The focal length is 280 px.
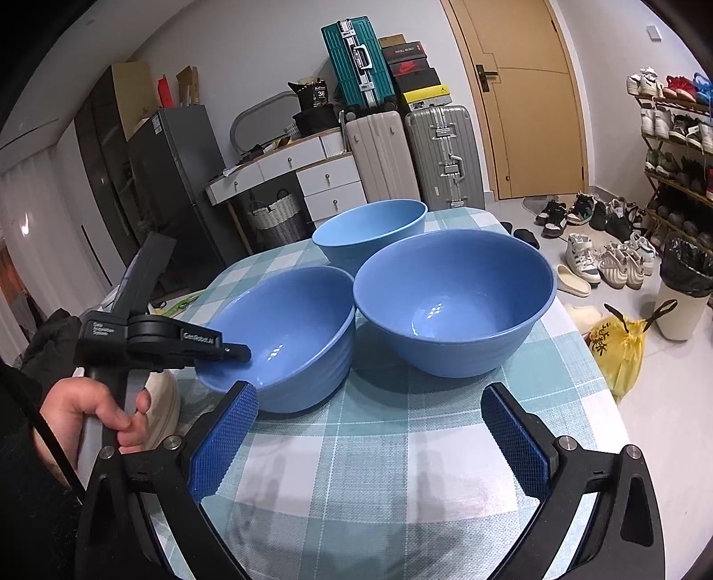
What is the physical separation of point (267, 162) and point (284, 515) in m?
1.62

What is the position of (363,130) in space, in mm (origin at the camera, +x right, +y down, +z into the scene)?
(-29, -923, 1206)

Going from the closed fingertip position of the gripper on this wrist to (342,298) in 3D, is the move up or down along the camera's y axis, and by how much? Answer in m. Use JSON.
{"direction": "up", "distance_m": 0.048}

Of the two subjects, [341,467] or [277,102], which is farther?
[277,102]

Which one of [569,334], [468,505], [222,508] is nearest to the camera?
[468,505]

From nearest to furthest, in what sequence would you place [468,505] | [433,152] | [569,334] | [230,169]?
1. [468,505]
2. [569,334]
3. [433,152]
4. [230,169]

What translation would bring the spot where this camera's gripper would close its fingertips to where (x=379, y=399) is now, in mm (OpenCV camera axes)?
(8, 45, 110)

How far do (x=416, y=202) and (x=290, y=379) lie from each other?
316 millimetres

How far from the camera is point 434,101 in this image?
1.16 metres

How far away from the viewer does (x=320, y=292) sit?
12.05 inches

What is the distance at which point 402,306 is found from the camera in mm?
281

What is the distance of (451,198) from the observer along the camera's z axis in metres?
1.38

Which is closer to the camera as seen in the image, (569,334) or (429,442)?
(429,442)

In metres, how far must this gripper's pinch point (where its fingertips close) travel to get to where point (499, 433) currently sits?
0.06

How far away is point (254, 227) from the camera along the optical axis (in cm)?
167.1

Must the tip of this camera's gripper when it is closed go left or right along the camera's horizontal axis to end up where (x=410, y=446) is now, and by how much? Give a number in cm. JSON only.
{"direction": "right", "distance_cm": 3.1}

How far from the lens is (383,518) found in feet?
0.50

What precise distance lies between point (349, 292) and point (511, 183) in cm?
202.4

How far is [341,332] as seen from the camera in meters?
0.21

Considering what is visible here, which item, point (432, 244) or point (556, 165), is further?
point (556, 165)

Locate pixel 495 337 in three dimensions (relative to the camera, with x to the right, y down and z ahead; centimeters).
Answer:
(7.7, 1.7, 15.3)

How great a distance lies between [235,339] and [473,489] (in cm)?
27.3

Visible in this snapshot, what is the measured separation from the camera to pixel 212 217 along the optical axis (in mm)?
1620

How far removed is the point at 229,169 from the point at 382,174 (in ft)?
3.10

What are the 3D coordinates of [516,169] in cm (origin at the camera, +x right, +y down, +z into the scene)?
(109.7, -103.4, 162.9)

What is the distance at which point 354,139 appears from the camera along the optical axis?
4.079 feet

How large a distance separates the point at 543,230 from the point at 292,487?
5.189 ft
